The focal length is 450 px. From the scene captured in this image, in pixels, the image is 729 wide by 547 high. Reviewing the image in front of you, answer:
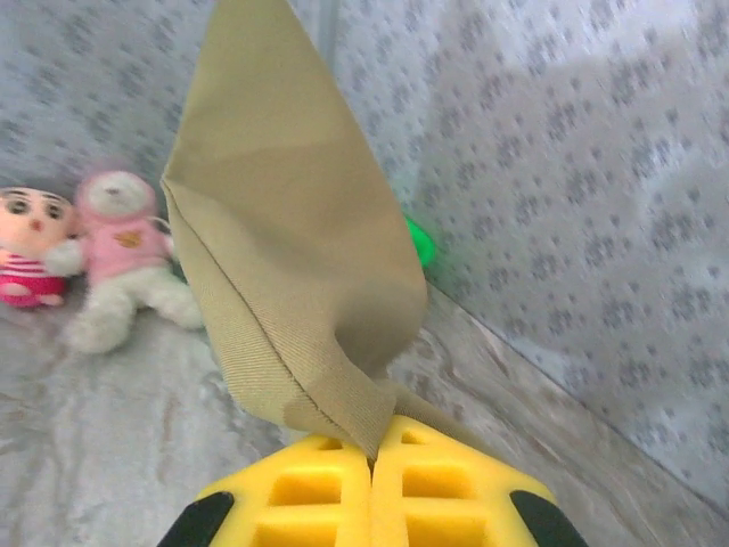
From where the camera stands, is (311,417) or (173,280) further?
(173,280)

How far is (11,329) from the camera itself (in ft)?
2.103

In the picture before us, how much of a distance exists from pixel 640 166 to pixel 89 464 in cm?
72.1

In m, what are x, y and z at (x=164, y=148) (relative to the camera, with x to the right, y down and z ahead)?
(-0.348, -0.216, 0.763)

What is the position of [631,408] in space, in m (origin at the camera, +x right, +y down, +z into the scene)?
(0.366, 0.185, 0.607)

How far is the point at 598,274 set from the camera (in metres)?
0.586

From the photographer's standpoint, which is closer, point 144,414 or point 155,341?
point 144,414

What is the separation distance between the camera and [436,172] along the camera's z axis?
75.3 centimetres

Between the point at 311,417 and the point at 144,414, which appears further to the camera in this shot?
the point at 144,414

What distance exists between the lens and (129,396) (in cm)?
58.1

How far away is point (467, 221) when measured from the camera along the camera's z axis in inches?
28.92

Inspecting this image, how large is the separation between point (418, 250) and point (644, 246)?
0.340m

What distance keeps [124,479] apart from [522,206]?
61.7 centimetres

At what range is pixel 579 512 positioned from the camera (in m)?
0.534

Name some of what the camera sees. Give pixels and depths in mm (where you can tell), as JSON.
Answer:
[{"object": "khaki skirt", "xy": [285, 217]}, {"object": "counter", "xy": [103, 456], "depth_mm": 516}]

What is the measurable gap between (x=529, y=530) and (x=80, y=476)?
59.1 cm

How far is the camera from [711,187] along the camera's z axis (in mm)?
461

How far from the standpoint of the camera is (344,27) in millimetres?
815
